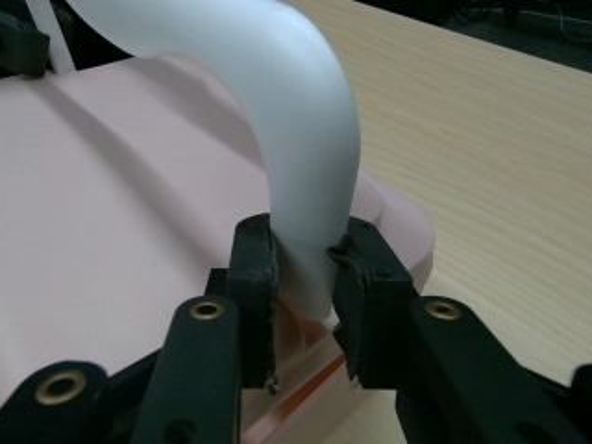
whats closer to the camera the pink lid @ <78, 213> or the spot at <487, 317>
pink lid @ <78, 213>
